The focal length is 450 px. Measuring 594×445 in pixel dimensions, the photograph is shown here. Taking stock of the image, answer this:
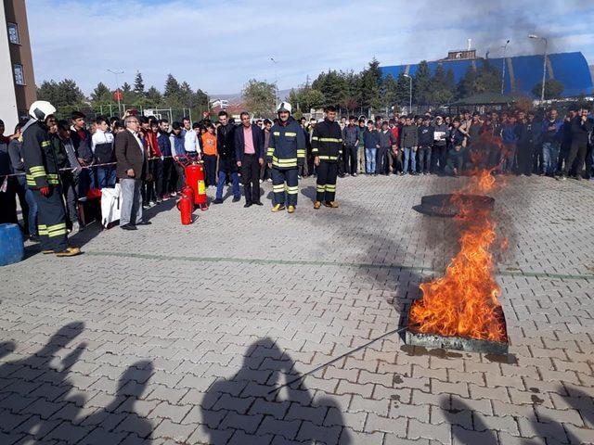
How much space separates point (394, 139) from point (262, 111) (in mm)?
34734

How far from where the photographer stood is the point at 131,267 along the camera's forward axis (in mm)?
6383

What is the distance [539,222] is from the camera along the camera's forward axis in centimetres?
837

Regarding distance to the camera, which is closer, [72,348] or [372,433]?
[372,433]

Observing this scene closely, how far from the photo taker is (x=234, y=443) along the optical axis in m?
2.77

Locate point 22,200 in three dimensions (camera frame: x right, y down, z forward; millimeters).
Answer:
(-5172, -411, 8445)

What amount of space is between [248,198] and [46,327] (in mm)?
6543

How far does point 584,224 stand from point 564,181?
19.1ft

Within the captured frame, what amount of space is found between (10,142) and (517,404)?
8.68 metres

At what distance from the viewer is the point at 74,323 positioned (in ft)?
15.0

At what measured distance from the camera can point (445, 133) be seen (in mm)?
14875

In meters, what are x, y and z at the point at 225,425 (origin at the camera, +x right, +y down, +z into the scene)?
(-0.47, 1.33, 2.95)

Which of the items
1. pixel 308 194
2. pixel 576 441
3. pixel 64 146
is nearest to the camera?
pixel 576 441

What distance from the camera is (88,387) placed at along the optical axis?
3.44 metres

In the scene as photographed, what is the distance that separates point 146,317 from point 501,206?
8.08 metres

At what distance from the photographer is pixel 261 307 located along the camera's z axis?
4809 millimetres

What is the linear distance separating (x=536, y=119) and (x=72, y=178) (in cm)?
1251

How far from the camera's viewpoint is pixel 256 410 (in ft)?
10.1

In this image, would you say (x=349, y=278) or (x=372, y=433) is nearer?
(x=372, y=433)

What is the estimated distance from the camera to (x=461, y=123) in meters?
13.7

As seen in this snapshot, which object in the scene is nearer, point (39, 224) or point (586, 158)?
point (39, 224)

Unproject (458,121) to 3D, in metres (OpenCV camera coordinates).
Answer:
(5.00, -3.11, 13.84)

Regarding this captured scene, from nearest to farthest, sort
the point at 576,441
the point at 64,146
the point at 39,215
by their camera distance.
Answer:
the point at 576,441 < the point at 39,215 < the point at 64,146
